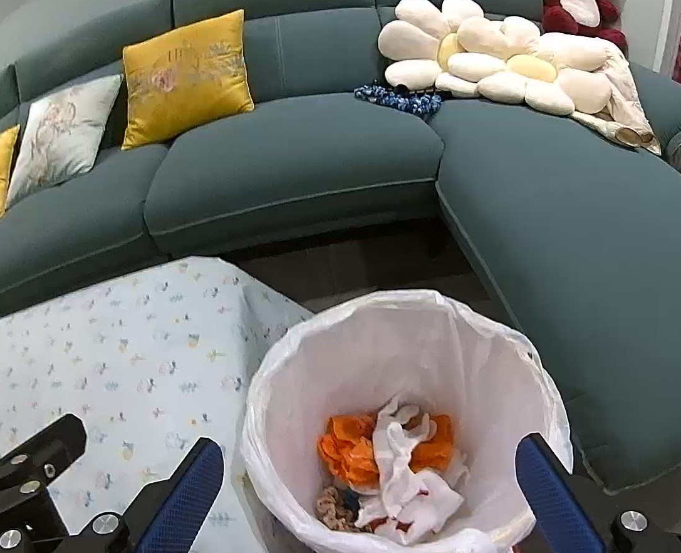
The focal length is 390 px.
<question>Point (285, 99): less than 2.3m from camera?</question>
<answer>Yes.</answer>
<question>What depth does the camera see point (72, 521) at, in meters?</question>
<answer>0.239m from the camera.</answer>
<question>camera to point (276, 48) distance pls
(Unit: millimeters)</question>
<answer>It's about 1124mm away.</answer>
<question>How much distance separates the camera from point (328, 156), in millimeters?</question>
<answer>It's about 836mm away.</answer>
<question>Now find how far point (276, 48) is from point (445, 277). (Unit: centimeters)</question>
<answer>About 92.4cm.</answer>
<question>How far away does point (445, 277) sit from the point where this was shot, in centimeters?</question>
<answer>107.3cm.</answer>
